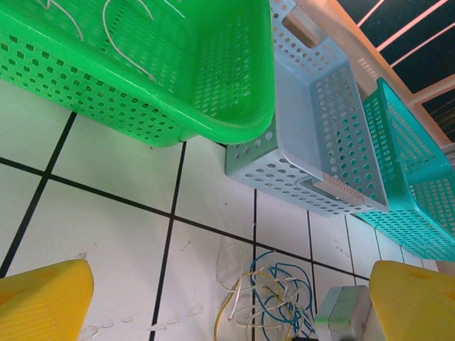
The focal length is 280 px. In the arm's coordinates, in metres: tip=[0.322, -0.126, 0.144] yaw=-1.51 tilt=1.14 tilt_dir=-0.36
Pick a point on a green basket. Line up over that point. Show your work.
Green basket: pixel (206, 50)
Where the gripper would land: (93, 301)
Gap right in the image ~ 0.055 m
Gap up in the image ~ 0.266 m
Image right, in the arm's axes = (cos(yaw), sin(yaw)) = (cos(-1.51), sin(-1.51)) = (0.061, -0.998)
Image up, in the arm's axes = (-sin(yaw), cos(yaw)) = (0.998, 0.061)
Move = gap right * image right + gap up * image up = 0.055 * (0.061, -0.998) + 0.266 * (0.998, 0.061) = (0.269, -0.039) m
Target = tip + move = (0.322, -0.126) + (0.269, -0.039) = (0.591, -0.165) m
Length of the move = sqrt(0.269**2 + (-0.039)**2) = 0.272 m
Lined up before the move (within 0.02 m)? 0.272 >= 0.02, so no
